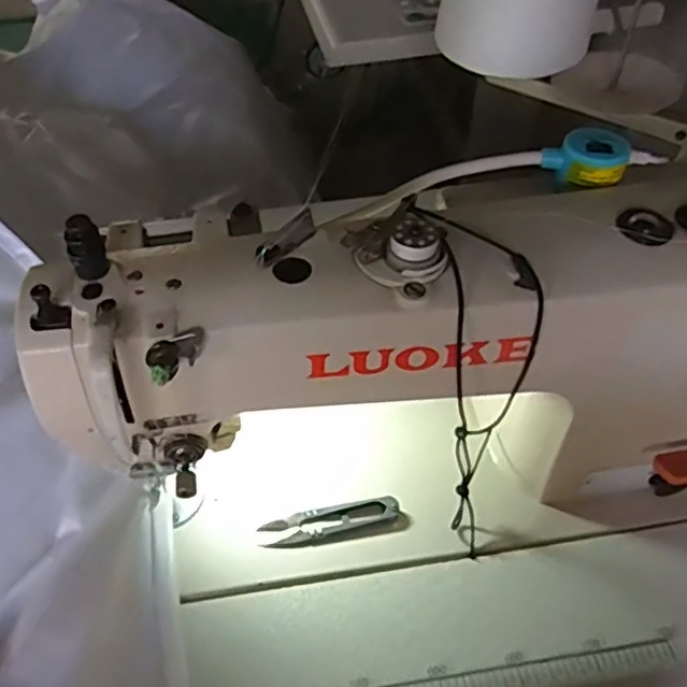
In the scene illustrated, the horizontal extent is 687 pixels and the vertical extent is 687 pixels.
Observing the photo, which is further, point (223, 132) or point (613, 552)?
point (223, 132)

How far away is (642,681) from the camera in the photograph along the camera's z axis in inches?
18.28

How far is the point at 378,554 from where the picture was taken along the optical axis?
1.649 ft

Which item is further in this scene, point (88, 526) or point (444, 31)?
point (444, 31)

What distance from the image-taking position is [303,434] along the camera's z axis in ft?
1.778

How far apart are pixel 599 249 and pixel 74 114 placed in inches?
49.44

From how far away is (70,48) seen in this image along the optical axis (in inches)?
60.61

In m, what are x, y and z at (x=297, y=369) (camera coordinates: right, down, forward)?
(-0.026, 0.014, 0.374)

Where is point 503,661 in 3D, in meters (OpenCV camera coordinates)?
(0.102, 0.205, 0.462)

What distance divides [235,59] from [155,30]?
202 mm

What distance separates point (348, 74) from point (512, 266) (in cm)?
196.1

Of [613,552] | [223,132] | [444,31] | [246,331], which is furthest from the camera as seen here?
[223,132]

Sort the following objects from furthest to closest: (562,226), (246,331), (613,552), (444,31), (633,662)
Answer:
(444,31) → (613,552) → (633,662) → (562,226) → (246,331)

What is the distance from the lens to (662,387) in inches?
17.98

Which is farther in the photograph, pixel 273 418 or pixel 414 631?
pixel 273 418

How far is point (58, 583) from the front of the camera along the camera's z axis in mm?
459

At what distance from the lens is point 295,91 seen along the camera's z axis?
8.109 feet

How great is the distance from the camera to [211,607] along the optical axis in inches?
18.57

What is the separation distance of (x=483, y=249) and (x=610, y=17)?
0.981m

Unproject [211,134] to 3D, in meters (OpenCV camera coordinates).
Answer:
(-0.275, -0.433, 1.390)

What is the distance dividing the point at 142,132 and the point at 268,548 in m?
1.103

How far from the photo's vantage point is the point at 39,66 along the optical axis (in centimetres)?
152.6

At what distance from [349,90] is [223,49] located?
75.3cm
